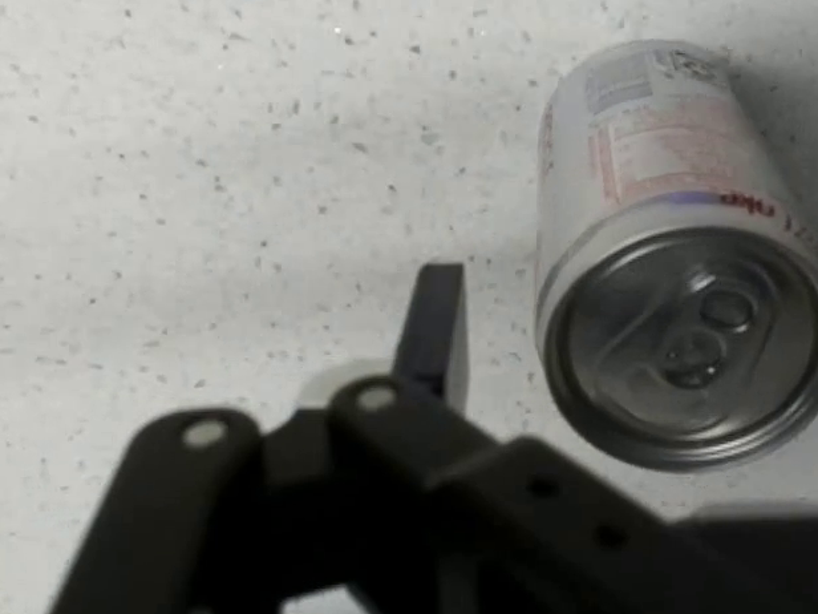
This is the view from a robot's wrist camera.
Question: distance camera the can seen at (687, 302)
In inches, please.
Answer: 6.7 in

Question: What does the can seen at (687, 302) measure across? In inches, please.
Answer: 1.9 in

